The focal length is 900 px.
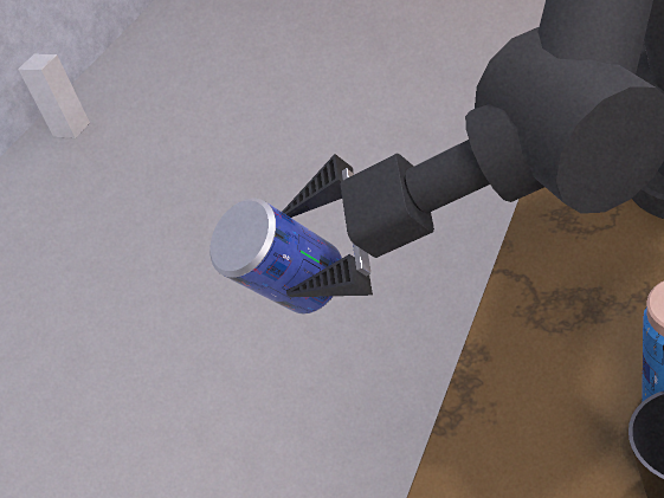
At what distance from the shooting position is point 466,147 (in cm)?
71.2

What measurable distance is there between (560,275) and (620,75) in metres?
0.347

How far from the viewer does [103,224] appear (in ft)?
8.776

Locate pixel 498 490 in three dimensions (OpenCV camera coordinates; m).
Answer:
(0.145, 0.209, 0.776)

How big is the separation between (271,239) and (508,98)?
22.7cm

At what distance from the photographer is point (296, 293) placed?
78.3cm

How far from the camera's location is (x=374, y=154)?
2635 mm

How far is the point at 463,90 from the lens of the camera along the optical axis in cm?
277.8

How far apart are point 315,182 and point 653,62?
0.359m

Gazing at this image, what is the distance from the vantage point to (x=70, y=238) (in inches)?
104.69

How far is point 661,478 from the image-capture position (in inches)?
26.18

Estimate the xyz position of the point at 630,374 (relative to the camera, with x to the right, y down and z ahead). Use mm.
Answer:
(278, 117, 834)

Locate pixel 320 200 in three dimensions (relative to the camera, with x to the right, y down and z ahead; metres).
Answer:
(-0.011, -0.044, 0.814)

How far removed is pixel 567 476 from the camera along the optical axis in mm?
771

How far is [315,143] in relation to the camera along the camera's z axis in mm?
2741
